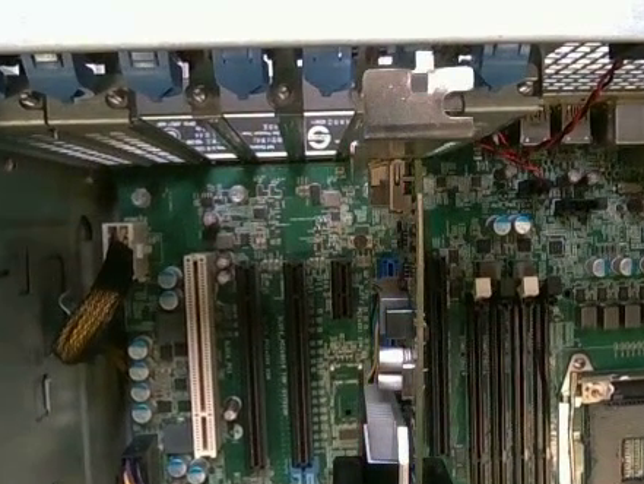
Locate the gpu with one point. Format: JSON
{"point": [392, 377]}
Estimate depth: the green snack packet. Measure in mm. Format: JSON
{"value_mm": null}
